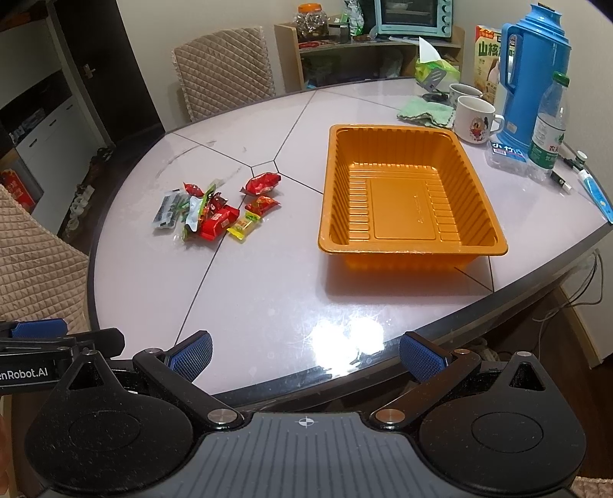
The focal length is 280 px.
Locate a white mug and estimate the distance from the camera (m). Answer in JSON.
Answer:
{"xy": [475, 118], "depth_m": 0.438}

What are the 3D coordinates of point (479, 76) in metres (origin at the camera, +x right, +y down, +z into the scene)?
(0.483, -0.524, 0.555)

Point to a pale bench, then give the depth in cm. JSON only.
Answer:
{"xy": [267, 290], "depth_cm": 35.4}

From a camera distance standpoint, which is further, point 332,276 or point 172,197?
point 172,197

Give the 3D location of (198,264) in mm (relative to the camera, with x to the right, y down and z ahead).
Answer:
(-155, -1, 394)

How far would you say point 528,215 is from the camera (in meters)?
0.37

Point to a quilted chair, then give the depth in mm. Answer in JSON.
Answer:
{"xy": [224, 69], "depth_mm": 1062}

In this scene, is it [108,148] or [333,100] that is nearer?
[333,100]

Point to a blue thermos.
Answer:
(534,72)

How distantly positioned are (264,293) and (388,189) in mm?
251

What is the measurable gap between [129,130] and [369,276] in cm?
337.2

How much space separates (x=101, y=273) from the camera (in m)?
0.42

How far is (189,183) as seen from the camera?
0.48 meters

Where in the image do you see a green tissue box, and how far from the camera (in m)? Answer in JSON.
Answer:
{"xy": [435, 71], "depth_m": 0.585}

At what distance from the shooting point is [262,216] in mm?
432

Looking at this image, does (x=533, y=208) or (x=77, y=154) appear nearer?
(x=533, y=208)

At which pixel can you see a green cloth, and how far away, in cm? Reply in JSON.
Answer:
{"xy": [425, 111], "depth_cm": 54.1}

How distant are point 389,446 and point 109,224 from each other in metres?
0.63

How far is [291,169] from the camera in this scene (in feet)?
1.63

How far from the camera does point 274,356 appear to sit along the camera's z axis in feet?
0.99

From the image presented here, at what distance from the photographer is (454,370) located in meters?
0.07

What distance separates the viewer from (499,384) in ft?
0.20

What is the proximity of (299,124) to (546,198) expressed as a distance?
55.1 centimetres
